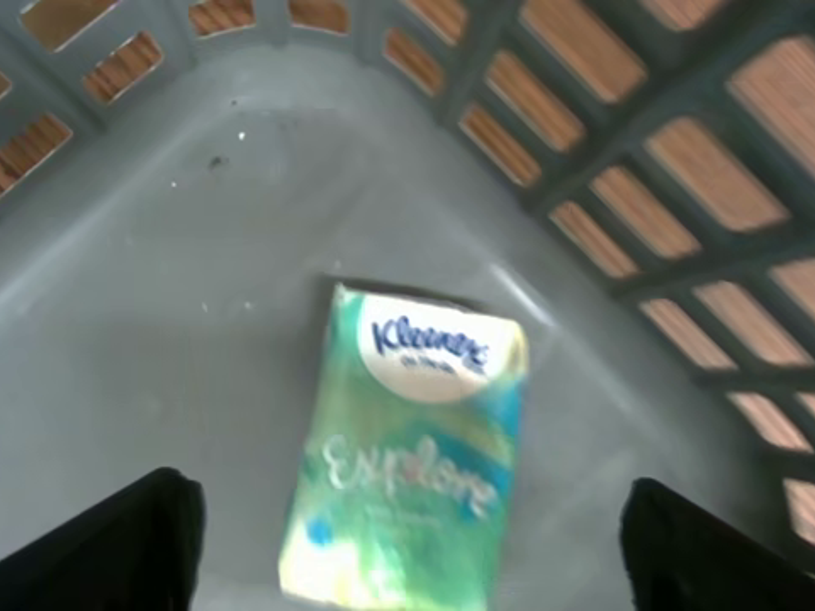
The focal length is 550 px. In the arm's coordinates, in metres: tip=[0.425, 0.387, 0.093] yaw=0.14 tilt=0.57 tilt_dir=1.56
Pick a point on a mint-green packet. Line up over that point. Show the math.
Mint-green packet: at (393, 381)
Where the gripper would land: (387, 460)
Error right in the image ≈ 0.001 m
Error up in the image ≈ 0.019 m
Image right, in the arm's axes = (cos(yaw), sin(yaw)) = (cos(0.14), sin(0.14)) = (0.990, 0.140)
Image up, in the arm's axes = (-sin(yaw), cos(yaw)) = (-0.140, 0.990)
Move = error right * image right + error up * image up = 0.001 * (0.990, 0.140) + 0.019 * (-0.140, 0.990) = (-0.002, 0.019) m
Target = tip + move = (0.425, 0.387) + (-0.002, 0.019) = (0.423, 0.406) m
Length of the move = sqrt((-0.002)^2 + 0.019^2) = 0.019 m
Lined up before moving (within 0.02 m)? 0.019 < 0.02, so yes
